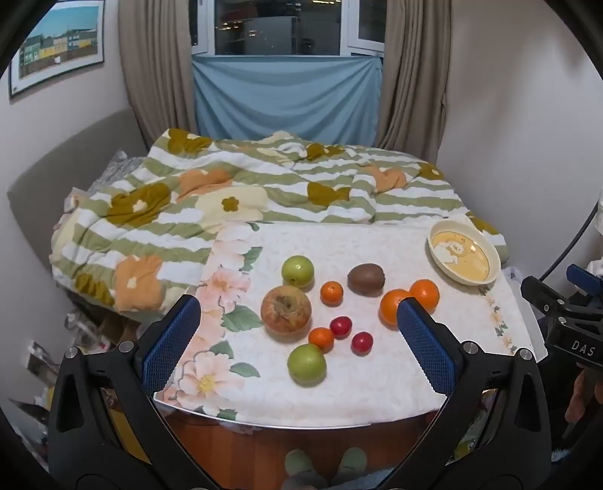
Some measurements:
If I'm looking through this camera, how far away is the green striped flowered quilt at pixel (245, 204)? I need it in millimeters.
Approximately 852 mm
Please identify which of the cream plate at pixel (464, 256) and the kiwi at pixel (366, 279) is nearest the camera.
The kiwi
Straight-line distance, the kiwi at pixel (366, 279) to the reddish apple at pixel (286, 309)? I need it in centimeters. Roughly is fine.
Approximately 14 cm
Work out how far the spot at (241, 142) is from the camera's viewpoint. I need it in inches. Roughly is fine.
Approximately 53 in
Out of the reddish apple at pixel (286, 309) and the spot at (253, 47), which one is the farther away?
The spot at (253, 47)
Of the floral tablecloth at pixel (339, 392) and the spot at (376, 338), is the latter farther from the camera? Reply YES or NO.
YES
